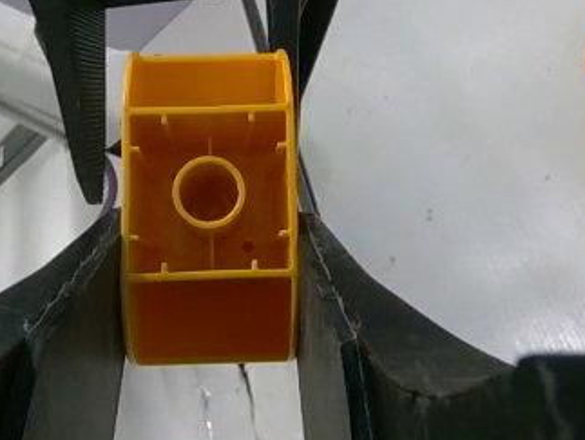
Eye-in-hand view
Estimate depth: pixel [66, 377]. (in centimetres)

8.9 cm.

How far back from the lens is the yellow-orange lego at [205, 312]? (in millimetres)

132 mm.

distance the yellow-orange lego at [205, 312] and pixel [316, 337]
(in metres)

0.034 m.

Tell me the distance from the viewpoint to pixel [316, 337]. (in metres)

0.104 m.

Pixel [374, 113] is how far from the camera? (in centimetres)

57.7 cm.

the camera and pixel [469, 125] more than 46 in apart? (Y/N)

N.

